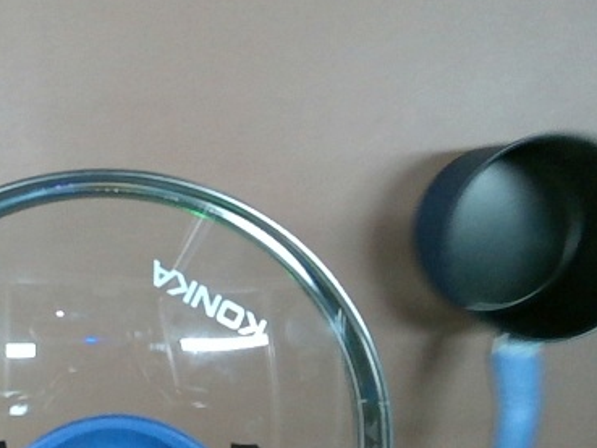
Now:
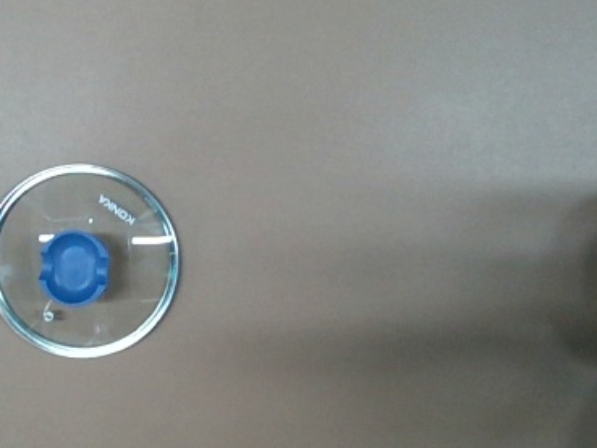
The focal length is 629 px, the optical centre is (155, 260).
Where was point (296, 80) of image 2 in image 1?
[89, 69]
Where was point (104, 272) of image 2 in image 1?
out of view
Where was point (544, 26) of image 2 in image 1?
[321, 8]
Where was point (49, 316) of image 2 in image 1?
out of view
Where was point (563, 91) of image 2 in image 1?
[344, 69]
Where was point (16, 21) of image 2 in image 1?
out of view
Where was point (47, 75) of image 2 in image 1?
out of view
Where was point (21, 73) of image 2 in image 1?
out of view
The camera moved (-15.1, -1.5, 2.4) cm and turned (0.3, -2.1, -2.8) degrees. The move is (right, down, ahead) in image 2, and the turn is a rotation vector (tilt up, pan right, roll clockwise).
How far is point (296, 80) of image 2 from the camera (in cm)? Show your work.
Match in image 1: (89, 69)
Lens distortion: small
Corrected for the turn = (89, 69) rotated by (-0.3, 2.1, 2.8) degrees = (122, 71)
Parallax in x = 122 − 296 = -174 px
Pixels from centre = 122 − 155 = -33 px
Depth = (focal length × move right − pixels from centre × move ahead) / parallax = (629 × (-15.1) − (-33) × 2.4) / (-174) = (-9497.9 − (-79.2)) / (-174) = -9418.7 / (-174) = 54.1 cm
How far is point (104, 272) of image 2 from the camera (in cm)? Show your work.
Match in image 1: out of view, so can't triangulate
Estimated depth ≈ 50.8 cm
